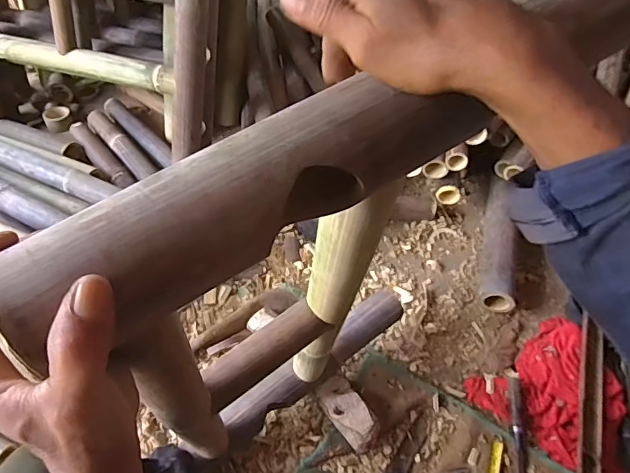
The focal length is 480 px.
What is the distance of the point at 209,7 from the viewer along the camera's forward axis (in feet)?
3.355

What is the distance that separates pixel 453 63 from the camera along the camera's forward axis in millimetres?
274

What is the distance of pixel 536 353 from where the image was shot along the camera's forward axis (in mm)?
1059

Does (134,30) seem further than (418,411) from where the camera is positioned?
Yes

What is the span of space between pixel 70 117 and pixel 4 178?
0.339 metres

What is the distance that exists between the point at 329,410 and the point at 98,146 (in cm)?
92.3

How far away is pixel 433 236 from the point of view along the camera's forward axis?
124.4 cm

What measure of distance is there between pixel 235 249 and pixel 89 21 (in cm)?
129.8

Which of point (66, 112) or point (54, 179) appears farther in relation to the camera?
point (66, 112)

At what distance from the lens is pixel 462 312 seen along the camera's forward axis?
1.128m

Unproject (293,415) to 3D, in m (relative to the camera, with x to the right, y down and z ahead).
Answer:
(-0.046, 0.350, 0.938)

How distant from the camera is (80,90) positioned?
1448mm

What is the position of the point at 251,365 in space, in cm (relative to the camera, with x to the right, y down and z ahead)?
(-7.9, 15.6, 57.5)

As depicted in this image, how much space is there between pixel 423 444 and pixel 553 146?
0.789 m

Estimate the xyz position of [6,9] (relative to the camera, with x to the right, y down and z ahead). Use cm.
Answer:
(-88.2, -64.9, 128.8)

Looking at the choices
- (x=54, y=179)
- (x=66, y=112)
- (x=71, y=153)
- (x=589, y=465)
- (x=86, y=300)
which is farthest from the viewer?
(x=66, y=112)

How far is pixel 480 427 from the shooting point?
96.4 cm

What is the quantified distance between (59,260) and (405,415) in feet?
2.852

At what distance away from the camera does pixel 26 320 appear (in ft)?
0.653

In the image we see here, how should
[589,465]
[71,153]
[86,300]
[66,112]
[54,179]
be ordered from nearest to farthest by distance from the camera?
[86,300], [589,465], [54,179], [71,153], [66,112]

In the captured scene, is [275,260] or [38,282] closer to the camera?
[38,282]

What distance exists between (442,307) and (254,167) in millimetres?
948

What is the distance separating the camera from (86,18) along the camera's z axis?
4.100 feet
